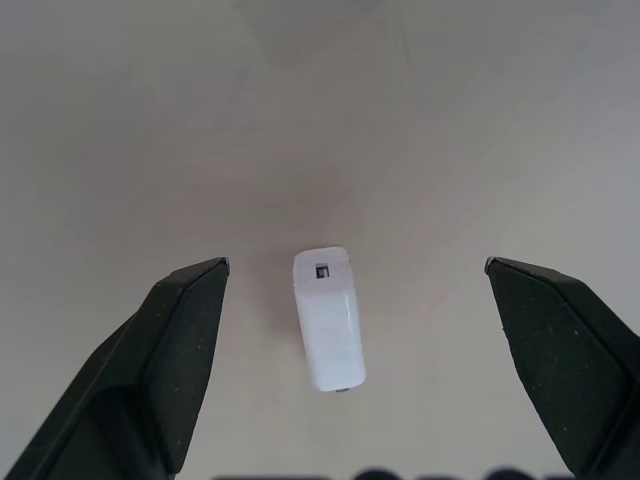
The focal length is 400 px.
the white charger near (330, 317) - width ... 0.02 meters
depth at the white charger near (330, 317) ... 0.14 meters
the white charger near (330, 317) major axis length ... 0.05 meters
